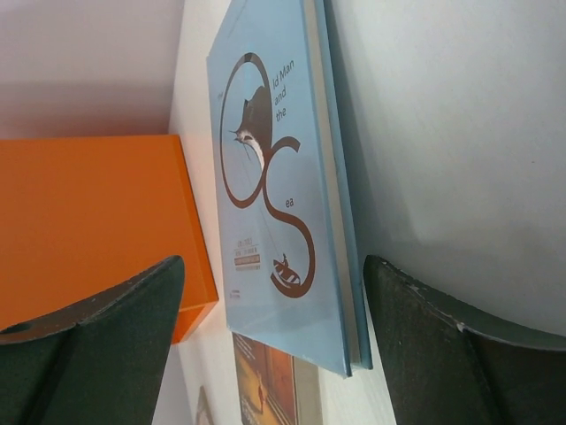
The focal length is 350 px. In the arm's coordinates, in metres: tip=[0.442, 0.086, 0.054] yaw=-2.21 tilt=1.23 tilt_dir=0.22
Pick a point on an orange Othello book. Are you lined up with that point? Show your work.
Orange Othello book: at (95, 208)
Going straight down, the gripper lands at: (296, 259)
Gap right in the picture: about -0.317 m
Gap up in the picture: about -0.026 m (as if seen from straight overhead; perspective puts the point's pixel above the landing spot)
Picture right, in the arm's axes = (cos(yaw), sin(yaw)) = (cos(-2.21), sin(-2.21)) = (-0.597, -0.803)
Picture up, in the arm's axes = (-sin(yaw), cos(yaw)) = (0.803, -0.597)
Move = gap right * picture right + gap up * picture up = -0.317 * (-0.597, -0.803) + (-0.026) * (0.803, -0.597) = (0.168, 0.270) m
Goal = tip + move = (0.442, 0.086) + (0.168, 0.270) = (0.610, 0.356) m
Distance to move = sqrt(0.168^2 + 0.270^2) = 0.318 m
Lined up (within 0.02 m)? 0.318 >= 0.02, so no
